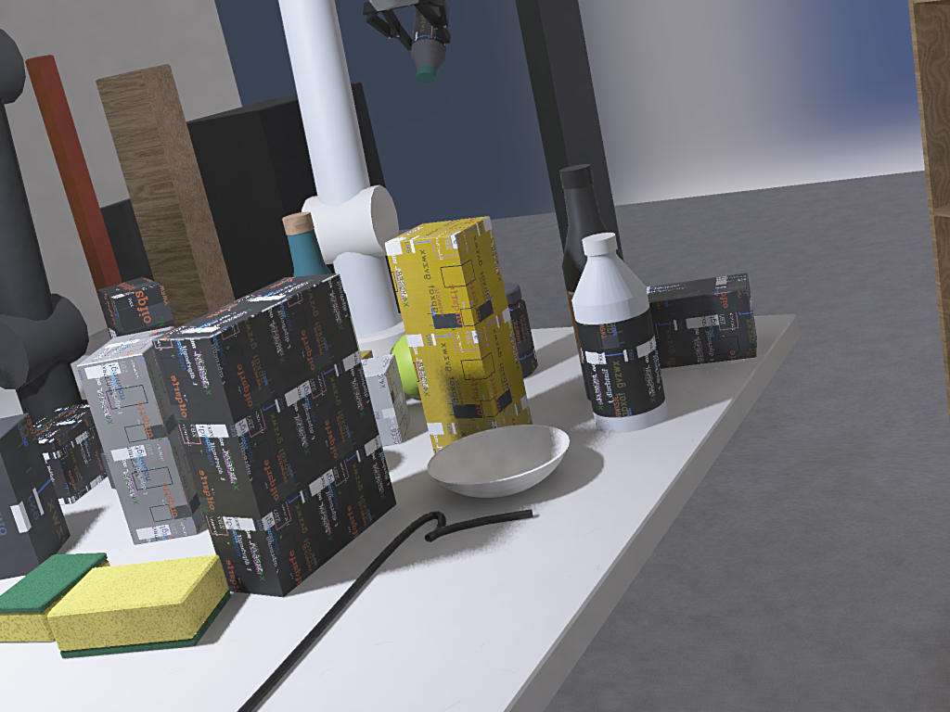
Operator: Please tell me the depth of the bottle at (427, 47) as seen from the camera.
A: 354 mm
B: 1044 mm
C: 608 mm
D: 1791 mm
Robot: D
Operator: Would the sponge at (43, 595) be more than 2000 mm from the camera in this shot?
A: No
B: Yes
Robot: A
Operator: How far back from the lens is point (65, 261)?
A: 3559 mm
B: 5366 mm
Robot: B
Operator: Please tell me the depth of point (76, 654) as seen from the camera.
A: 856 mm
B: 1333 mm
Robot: A
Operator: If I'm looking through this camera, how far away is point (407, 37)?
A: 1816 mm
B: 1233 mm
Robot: A
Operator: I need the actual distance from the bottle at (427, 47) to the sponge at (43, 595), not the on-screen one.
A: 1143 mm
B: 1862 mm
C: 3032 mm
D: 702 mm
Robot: A
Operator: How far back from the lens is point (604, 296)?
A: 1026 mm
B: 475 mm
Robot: A
